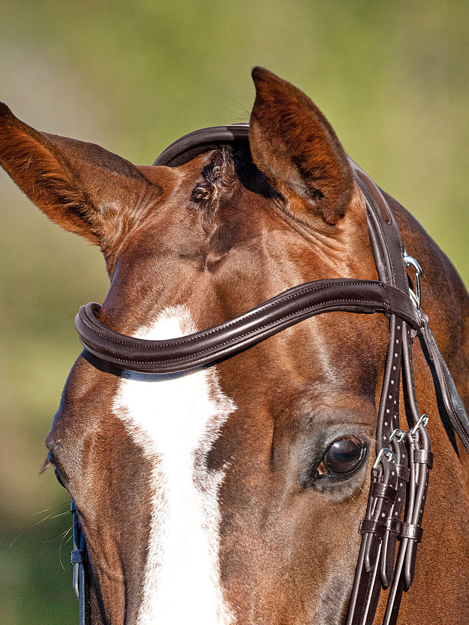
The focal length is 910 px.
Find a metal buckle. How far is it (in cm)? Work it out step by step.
Position in the image: (417, 275)
Edge pixels: (406, 250), (419, 310)
Apparent size = sqrt((419 - 406)^2 + (310 - 250)^2) = 61 px
Physical size: about 5.2 cm
Distance = focal length * physical size / apparent size = 910 * 5.2 / 61 = 77.6 cm
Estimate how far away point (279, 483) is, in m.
0.647
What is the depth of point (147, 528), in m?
0.644
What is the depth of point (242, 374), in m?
0.672
